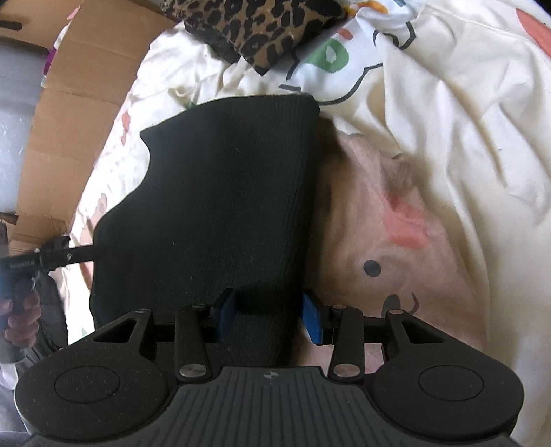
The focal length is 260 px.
In terms of distance to the camera, which is greater: the spot at (160, 44) or the spot at (187, 346)?
1: the spot at (160, 44)
2: the spot at (187, 346)
Answer:
1
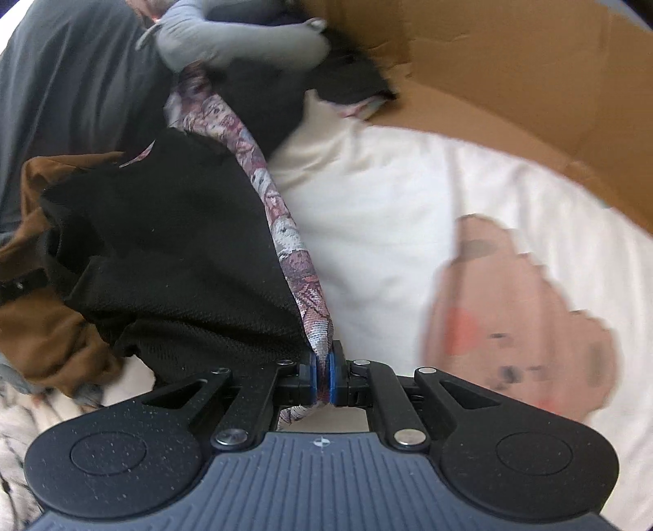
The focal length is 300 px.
In terms of distance to the camera, which is greater: the spot at (429, 406) or the spot at (307, 218)?
1: the spot at (307, 218)
2: the spot at (429, 406)
Answer:
1
